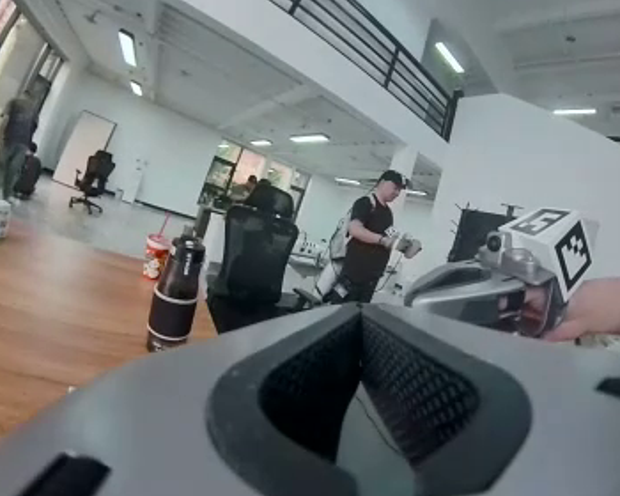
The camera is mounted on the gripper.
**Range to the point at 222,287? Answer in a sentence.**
Measured from the camera, the point at 222,287 is 172.9 cm away.

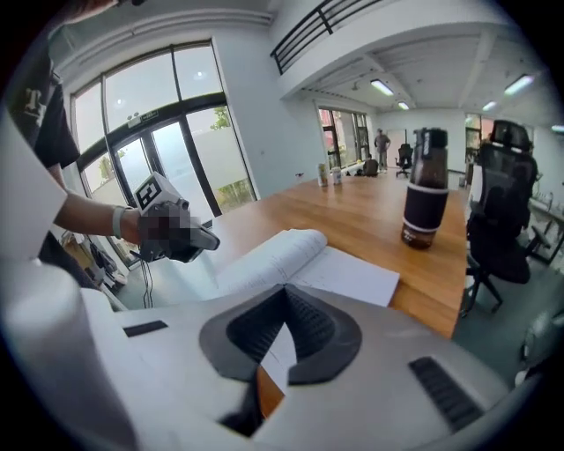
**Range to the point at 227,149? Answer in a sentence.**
Measured from the camera, the point at 227,149 is 260.6 cm away.

